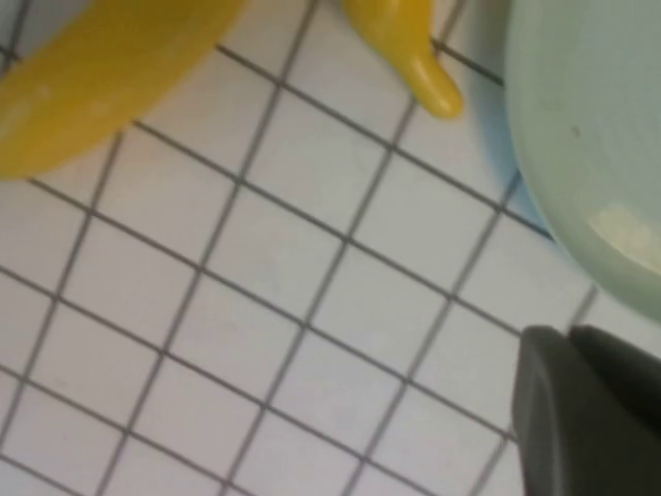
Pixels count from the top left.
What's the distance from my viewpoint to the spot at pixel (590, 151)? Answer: Around 24.4 cm.
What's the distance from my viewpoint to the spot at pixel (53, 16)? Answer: Around 24.5 cm.
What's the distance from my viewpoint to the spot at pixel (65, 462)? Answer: Around 28.3 cm.
